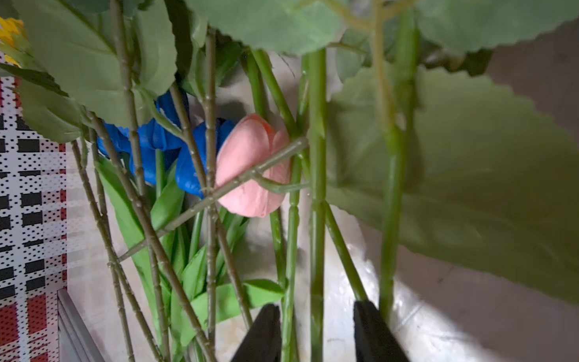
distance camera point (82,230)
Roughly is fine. ~398 mm.
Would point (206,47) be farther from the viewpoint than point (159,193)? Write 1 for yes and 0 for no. 0
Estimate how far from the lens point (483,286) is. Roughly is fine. ~88 mm.
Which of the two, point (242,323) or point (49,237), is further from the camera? Point (49,237).
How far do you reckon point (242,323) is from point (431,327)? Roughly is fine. ~120 mm.
